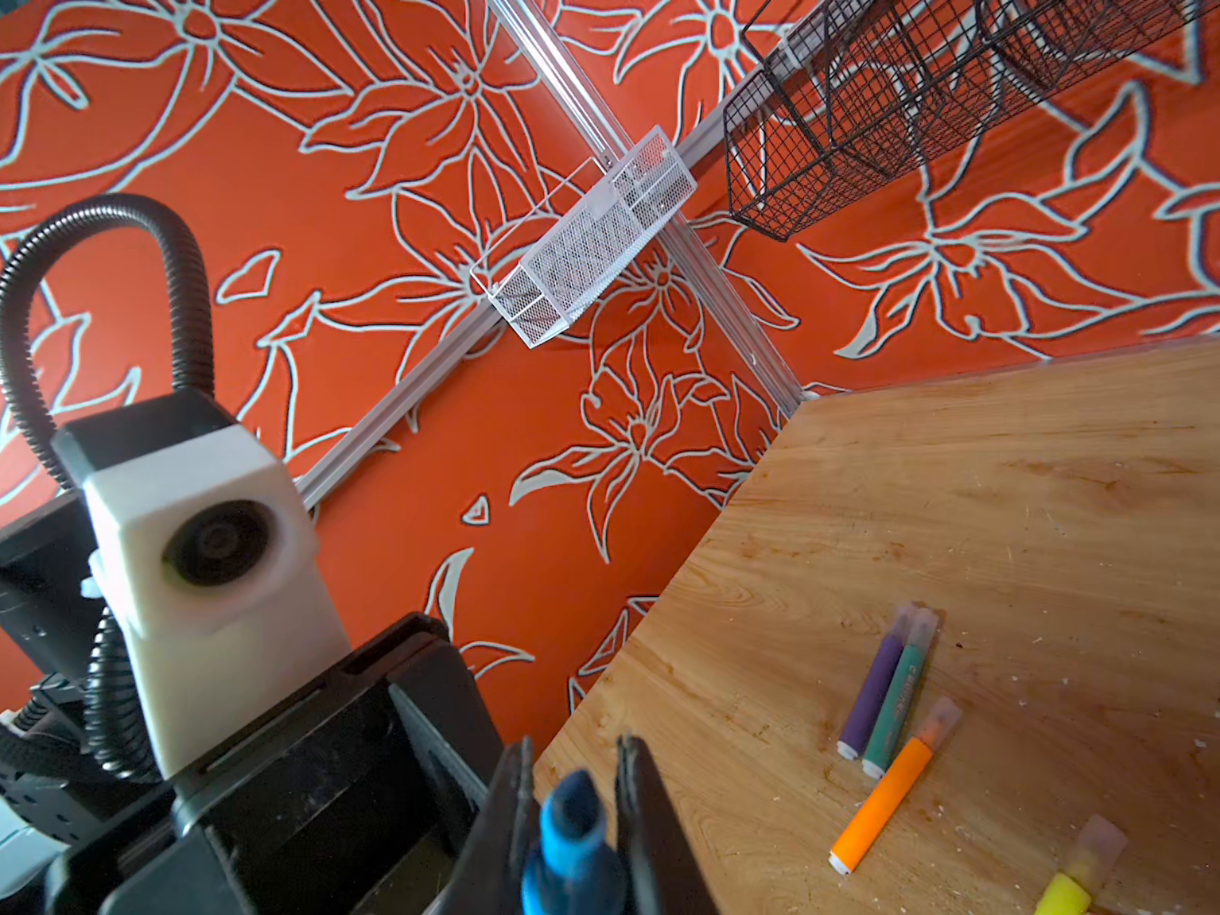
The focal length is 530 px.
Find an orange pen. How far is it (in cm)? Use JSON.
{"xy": [893, 786], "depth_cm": 36.3}
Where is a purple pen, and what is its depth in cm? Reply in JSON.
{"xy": [872, 693], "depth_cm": 41.7}
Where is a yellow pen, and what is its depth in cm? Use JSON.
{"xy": [1100, 843], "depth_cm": 27.6}
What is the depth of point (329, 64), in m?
0.648
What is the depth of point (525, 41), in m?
0.731
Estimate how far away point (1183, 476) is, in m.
0.383
